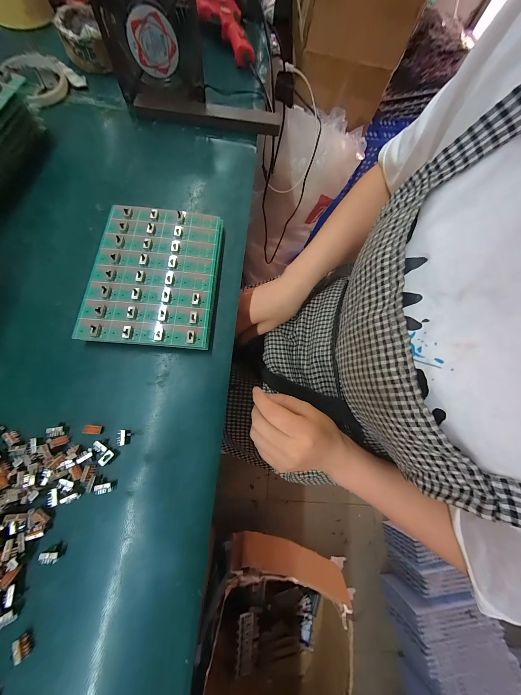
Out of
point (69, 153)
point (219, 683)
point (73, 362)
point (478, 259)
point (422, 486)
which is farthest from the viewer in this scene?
point (219, 683)

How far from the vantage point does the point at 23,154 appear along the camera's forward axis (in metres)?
0.287

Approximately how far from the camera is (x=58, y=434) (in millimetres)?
205

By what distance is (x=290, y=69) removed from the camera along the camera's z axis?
55.3 cm

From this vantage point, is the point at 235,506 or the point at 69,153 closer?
the point at 69,153

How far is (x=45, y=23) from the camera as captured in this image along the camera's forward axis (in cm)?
38.0

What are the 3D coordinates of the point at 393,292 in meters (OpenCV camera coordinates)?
(0.095, -0.039, 0.166)

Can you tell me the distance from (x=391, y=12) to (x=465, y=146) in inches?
31.11

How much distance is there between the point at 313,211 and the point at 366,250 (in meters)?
0.666

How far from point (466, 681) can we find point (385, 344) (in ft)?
3.433

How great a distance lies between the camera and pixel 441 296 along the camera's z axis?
6.22 inches

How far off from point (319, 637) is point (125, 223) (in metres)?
1.130

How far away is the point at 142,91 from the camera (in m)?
0.338

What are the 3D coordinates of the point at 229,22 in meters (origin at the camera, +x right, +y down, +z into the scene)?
(-0.053, -0.547, 0.388)

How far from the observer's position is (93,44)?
0.330 meters

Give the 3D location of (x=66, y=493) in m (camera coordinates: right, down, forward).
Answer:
(-0.161, 0.122, 0.192)

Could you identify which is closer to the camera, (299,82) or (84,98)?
(84,98)

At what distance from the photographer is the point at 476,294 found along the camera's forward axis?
145 mm

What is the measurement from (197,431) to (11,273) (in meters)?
0.267

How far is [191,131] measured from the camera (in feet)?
1.132

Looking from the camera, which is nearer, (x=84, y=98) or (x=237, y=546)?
(x=84, y=98)

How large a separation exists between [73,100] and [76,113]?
3.0 cm

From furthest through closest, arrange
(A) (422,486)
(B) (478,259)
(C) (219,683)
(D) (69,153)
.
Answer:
(C) (219,683), (D) (69,153), (A) (422,486), (B) (478,259)
